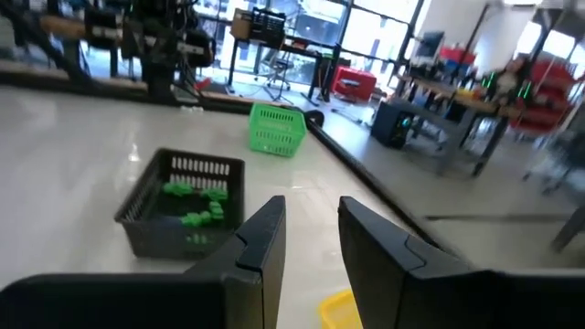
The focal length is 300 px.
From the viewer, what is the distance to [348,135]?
3.520 metres

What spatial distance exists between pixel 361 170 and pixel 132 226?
1.396 feet

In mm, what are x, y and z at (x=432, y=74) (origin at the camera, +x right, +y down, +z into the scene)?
(1639, -1014, 3415)

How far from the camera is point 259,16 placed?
3.322 metres

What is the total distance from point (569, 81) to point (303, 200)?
3.377 meters

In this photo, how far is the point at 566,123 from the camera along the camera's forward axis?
2788 millimetres

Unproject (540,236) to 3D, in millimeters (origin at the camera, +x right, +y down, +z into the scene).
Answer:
(1973, 584, 2323)

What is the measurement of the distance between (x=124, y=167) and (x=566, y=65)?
3510 mm

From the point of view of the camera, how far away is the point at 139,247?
0.271 meters

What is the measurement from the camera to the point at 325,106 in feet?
13.849

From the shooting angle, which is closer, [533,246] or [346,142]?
[533,246]

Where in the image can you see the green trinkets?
(193, 219)

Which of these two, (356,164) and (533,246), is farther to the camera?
(533,246)

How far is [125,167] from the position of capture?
41.4 centimetres

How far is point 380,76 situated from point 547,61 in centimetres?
184.7

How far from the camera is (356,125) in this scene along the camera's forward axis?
396.2 cm

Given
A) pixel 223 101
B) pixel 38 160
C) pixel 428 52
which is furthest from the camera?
pixel 428 52

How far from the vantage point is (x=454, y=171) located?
3253mm
